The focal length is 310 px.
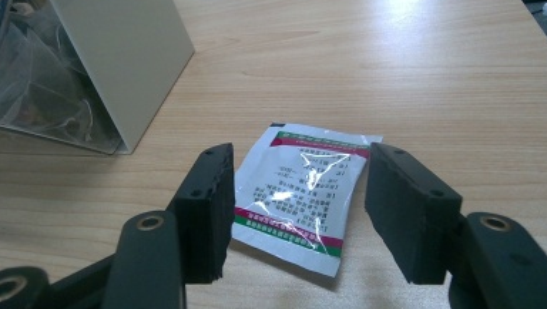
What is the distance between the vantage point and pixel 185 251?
7.3 cm

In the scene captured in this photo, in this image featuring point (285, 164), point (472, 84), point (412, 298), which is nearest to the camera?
point (412, 298)

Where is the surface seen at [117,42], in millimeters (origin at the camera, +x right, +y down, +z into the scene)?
(-101, -73, 199)

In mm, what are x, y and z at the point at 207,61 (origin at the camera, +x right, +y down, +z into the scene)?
(-58, -82, 271)

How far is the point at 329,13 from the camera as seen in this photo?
0.278 m

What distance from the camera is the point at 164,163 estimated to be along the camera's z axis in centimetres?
20.2

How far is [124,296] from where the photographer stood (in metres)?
0.048

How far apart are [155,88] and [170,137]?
0.046 meters

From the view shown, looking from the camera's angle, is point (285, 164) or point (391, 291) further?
point (285, 164)

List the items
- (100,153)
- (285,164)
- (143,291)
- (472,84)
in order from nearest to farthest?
1. (143,291)
2. (285,164)
3. (472,84)
4. (100,153)

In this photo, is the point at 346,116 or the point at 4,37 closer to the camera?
the point at 4,37

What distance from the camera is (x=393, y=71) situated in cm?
21.0

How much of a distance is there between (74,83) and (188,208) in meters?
0.158

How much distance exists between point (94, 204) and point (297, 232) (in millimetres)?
132

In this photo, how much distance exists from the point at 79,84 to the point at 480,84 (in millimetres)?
243

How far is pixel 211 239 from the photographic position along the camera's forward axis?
7.4 cm

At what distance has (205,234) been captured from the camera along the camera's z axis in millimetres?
73

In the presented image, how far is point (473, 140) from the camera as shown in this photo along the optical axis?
16.4 cm

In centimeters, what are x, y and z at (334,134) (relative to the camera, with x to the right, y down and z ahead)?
(3.5, -1.2, 18.1)

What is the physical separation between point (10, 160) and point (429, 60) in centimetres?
32.2

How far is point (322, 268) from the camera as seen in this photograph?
0.130m

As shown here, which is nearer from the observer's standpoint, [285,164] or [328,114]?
[285,164]
